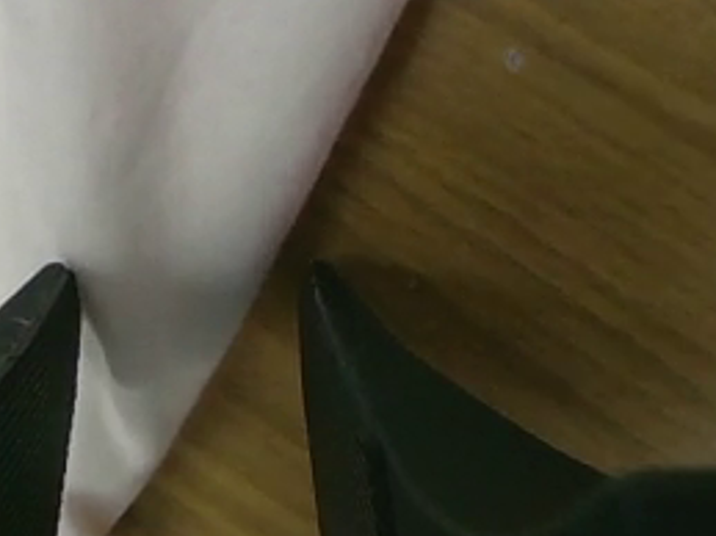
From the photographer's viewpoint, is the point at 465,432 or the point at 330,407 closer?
the point at 465,432

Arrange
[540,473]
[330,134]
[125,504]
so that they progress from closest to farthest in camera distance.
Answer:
1. [540,473]
2. [330,134]
3. [125,504]

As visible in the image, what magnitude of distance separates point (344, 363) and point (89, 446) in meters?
0.081

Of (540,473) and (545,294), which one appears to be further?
(545,294)

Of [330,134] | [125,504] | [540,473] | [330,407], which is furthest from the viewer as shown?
[125,504]

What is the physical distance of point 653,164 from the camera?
12.8 centimetres

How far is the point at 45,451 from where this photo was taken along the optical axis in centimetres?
11.9

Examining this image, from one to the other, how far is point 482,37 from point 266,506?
0.281 feet

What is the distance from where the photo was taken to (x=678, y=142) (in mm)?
126

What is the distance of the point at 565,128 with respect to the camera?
0.425ft

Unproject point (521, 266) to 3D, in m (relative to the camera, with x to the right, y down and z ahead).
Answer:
(0.020, 0.000, 0.140)

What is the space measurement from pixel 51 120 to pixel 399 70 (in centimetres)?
5.0

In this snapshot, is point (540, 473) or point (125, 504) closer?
point (540, 473)

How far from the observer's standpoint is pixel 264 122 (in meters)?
0.136

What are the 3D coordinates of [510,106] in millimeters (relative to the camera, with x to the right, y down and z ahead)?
(18, -19, 130)

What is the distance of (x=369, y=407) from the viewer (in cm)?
9.6

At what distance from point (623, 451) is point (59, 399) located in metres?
0.072

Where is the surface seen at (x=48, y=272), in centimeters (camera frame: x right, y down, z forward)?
(-4.1, 0.1, 14.0)

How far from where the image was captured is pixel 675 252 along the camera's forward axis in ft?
0.433

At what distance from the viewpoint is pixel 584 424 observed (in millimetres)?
148

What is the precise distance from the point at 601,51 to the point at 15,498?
78mm

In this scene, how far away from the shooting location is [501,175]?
13.5cm
